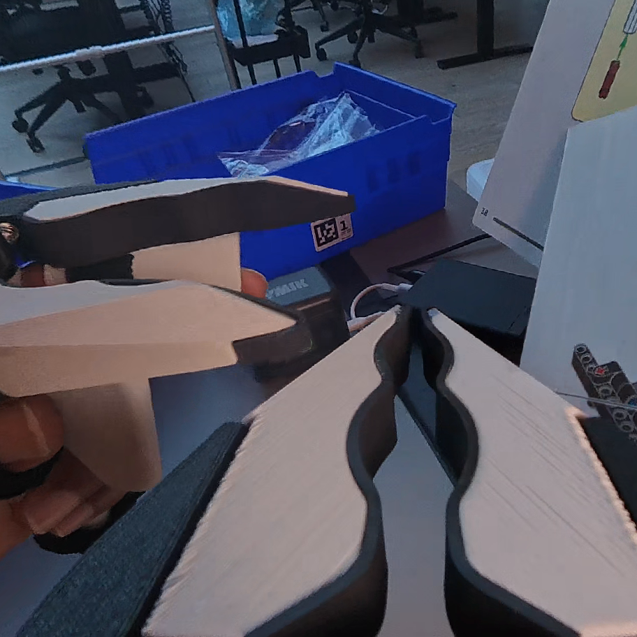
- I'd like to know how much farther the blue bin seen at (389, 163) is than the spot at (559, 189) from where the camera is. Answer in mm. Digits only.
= 329
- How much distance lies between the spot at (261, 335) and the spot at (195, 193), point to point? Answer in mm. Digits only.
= 80
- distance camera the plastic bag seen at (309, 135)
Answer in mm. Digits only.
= 611
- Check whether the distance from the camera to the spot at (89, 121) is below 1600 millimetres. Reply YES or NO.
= NO.
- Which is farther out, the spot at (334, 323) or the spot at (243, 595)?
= spot at (334, 323)
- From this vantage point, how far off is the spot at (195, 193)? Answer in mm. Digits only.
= 185
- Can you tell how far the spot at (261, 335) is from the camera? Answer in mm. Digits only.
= 121
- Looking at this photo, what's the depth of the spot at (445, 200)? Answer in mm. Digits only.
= 591
